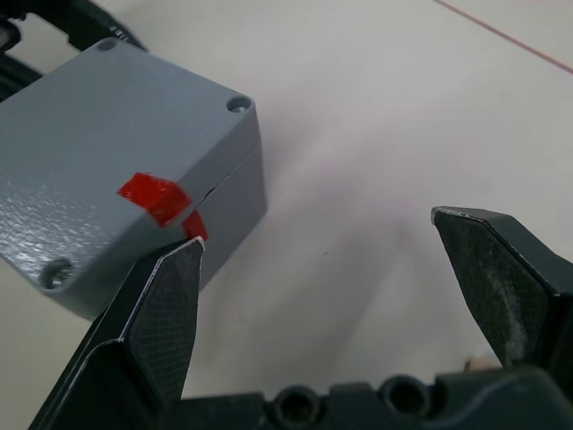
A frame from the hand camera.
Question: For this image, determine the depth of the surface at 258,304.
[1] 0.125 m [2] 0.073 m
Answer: [1] 0.125 m

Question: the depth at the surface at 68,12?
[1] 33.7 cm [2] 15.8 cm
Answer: [2] 15.8 cm

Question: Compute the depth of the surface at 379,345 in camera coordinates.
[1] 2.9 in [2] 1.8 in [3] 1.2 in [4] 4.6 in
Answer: [4] 4.6 in

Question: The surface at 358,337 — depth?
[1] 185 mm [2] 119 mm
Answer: [2] 119 mm

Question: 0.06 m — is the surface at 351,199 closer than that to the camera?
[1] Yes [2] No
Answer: [2] No

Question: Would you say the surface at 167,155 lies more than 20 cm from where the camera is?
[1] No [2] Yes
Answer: [1] No

